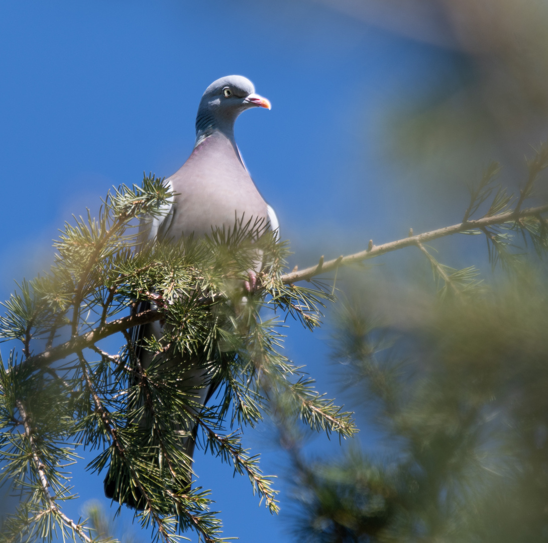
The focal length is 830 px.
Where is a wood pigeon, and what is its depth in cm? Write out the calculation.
Location: (199, 213)
Edge pixels: (133, 506), (235, 75)
Apparent size = √((235 - 133)² + (506 - 75)²) = 443 px
Real size ≈ 38.0 cm
Depth = focal length · real size / apparent size = 830 · 38.0 / 443 = 71.2 cm
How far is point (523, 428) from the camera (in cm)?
37.6
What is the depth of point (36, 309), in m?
0.549
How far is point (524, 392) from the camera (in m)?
0.368
